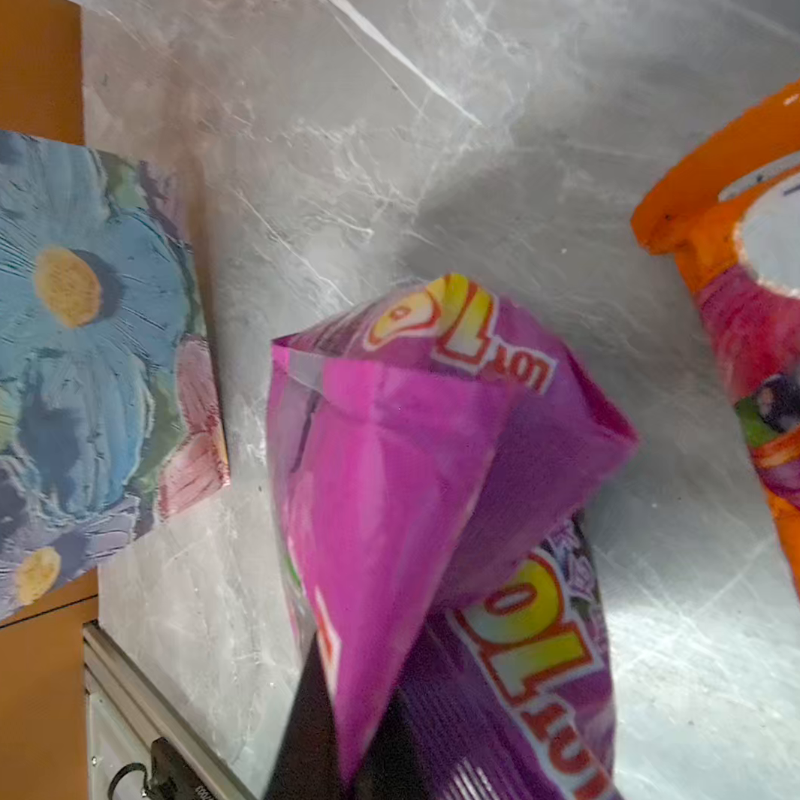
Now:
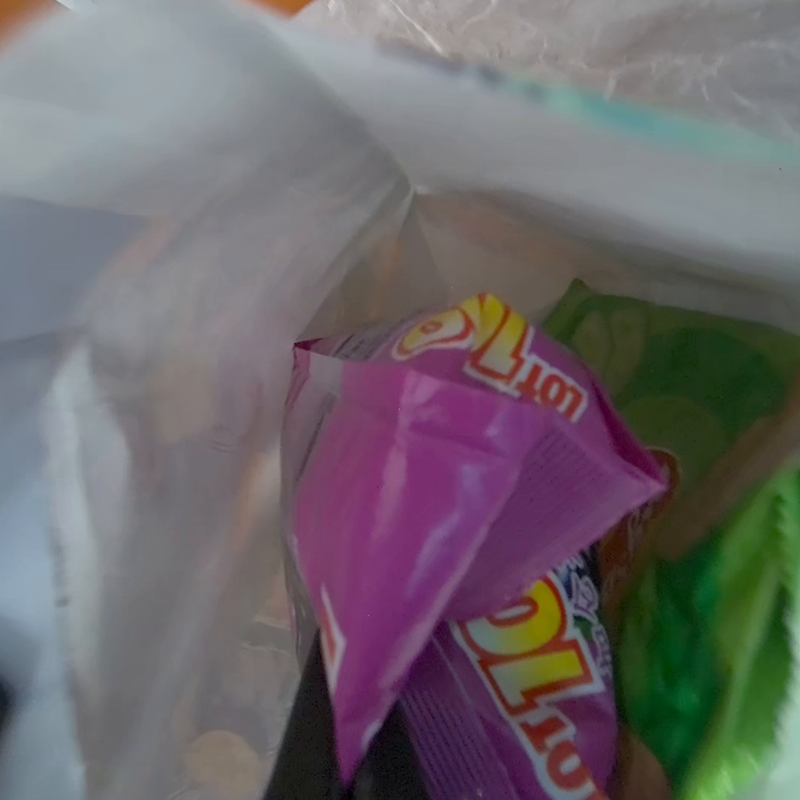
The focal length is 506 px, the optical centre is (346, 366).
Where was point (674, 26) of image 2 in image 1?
out of view
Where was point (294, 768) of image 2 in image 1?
on the gripper
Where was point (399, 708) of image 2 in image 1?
on the gripper
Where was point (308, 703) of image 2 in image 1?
on the gripper
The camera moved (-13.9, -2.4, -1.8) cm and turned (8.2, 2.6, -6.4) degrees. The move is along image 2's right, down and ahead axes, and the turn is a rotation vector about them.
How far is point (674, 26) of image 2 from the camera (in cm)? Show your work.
Same point in image 1: out of view, so can't triangulate
Depth by eye ≈ 28.7 cm
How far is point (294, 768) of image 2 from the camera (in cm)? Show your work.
Same point in image 1: it moves with the camera, so can't triangulate
Depth by eye ≈ 6.3 cm
